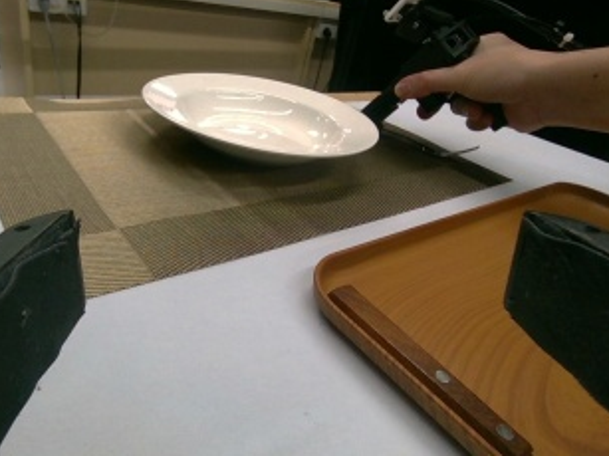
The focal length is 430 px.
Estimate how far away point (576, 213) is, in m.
0.39
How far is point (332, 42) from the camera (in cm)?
210.4
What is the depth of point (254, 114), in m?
0.45
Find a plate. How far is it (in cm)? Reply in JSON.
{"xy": [266, 121], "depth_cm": 44.3}
